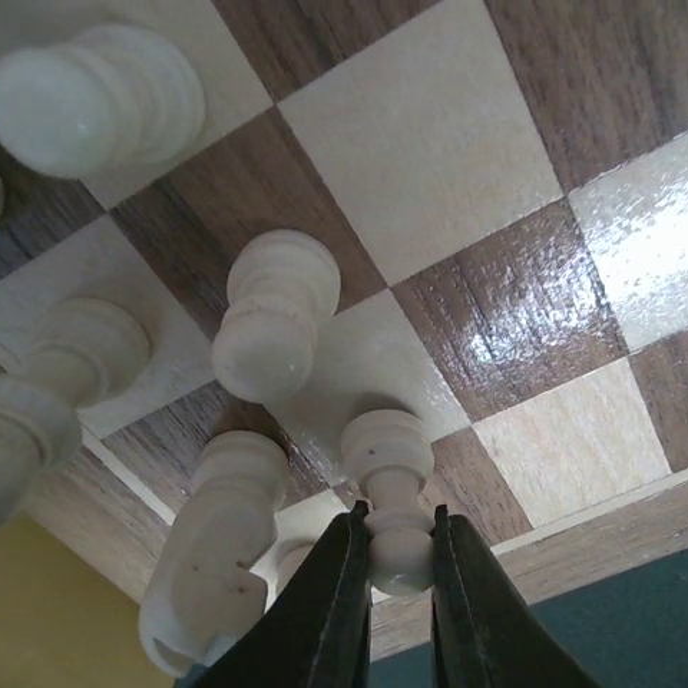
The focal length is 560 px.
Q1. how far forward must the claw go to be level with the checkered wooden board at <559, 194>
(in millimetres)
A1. 11

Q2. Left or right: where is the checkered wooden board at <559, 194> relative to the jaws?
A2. right

